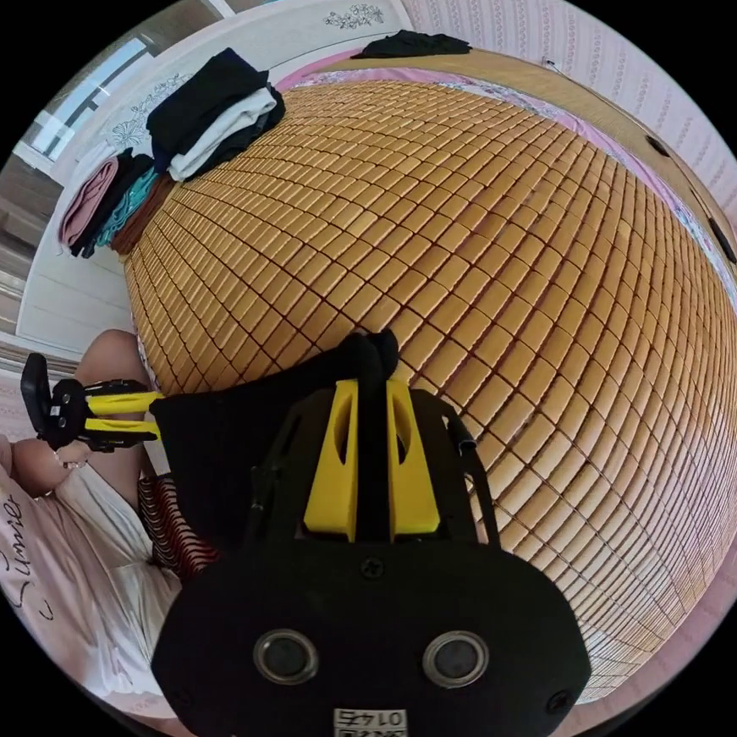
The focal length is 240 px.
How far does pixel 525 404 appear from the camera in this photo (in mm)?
231

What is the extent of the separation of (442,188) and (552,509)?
19.40 inches

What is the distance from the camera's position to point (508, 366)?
0.24 metres

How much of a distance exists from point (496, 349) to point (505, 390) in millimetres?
49

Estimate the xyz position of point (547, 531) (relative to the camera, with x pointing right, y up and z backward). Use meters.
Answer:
(0.217, -0.194, -0.192)

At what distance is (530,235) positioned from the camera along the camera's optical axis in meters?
0.27

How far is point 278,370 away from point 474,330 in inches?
9.99

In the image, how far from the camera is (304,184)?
1.268ft

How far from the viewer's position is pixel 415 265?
30.3 cm

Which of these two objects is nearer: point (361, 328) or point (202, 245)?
point (361, 328)

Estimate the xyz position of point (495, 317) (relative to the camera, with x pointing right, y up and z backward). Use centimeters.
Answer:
(15.5, 6.4, -26.3)

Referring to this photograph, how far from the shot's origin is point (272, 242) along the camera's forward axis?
0.36m

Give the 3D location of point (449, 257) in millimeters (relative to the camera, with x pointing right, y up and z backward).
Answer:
(110, 153, -296)

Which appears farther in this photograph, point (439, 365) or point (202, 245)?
point (202, 245)

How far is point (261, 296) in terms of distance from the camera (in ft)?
1.12

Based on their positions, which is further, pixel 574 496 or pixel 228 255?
pixel 228 255

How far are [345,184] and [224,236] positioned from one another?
0.27 meters

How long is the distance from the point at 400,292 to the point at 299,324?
14.1cm

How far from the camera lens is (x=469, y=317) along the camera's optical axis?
27.0 centimetres

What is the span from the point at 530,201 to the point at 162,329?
740mm

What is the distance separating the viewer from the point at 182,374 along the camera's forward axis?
35.4 cm
